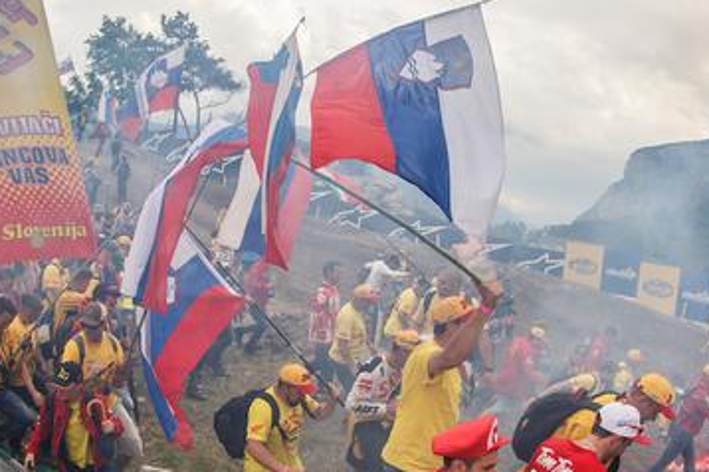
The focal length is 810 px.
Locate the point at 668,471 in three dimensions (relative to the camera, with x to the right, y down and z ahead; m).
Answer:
(4.79, 3.58, 12.04)

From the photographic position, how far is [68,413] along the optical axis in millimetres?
7037

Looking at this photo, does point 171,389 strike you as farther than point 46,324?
No

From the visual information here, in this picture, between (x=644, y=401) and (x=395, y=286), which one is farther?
(x=395, y=286)

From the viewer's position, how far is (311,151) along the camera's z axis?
21.5ft

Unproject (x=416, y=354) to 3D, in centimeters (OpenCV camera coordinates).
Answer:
(48, 91, 612)

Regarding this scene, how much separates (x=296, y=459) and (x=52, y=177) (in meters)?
3.48

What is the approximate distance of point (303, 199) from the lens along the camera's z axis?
8208 millimetres

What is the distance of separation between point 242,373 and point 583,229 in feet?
129

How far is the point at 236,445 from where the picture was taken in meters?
6.87

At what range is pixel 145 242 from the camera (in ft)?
22.6

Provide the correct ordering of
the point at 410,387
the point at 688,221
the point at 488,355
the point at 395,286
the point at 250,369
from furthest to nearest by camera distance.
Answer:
the point at 688,221 > the point at 395,286 > the point at 250,369 > the point at 488,355 > the point at 410,387

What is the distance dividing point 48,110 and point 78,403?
2738mm

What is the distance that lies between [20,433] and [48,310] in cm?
254

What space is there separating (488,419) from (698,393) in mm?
7954

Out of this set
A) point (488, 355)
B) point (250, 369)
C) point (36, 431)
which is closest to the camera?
point (36, 431)

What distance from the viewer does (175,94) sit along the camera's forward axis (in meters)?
22.6

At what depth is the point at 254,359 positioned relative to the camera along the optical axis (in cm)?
1438

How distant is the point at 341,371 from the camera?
11.0m

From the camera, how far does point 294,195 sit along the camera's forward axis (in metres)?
8.09

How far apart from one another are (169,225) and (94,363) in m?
1.70

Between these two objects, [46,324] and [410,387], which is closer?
[410,387]

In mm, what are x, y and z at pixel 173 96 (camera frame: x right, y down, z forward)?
(-4957, -3768, 22473)
